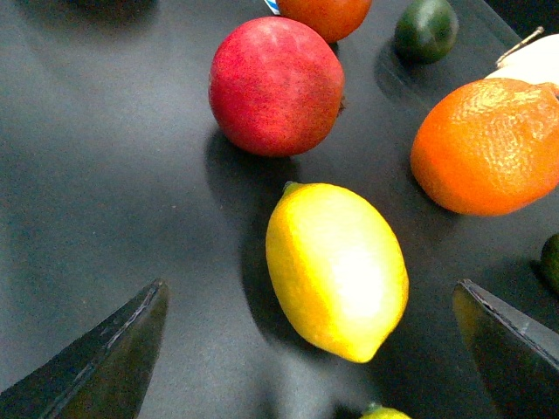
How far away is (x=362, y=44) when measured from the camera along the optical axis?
32.0cm

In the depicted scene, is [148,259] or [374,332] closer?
[374,332]

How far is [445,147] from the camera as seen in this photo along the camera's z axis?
223 mm

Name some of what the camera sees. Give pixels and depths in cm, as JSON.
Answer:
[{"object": "red round fruit", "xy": [274, 83], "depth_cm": 16.6}, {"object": "small dark green fruit", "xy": [425, 27], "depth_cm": 31.4}, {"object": "shelf", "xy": [105, 174], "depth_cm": 18.2}, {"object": "orange", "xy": [490, 144], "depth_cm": 20.6}, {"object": "lemon", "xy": [335, 271], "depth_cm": 14.0}]

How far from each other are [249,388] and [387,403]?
70 millimetres

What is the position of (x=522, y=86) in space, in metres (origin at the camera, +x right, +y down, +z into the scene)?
(0.146, -0.077, 0.207)

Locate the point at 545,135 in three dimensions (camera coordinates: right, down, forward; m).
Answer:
(0.152, -0.045, 0.197)

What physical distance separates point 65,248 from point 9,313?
3.3cm

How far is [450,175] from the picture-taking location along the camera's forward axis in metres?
0.225

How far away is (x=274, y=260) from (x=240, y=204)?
5.0 cm

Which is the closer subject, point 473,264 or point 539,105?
point 539,105

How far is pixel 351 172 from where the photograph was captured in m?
0.241

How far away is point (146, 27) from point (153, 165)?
0.116m

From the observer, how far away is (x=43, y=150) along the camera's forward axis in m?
0.177

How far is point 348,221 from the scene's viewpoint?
0.150m

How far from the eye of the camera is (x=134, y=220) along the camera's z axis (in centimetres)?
17.5

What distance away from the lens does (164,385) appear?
14.6 cm
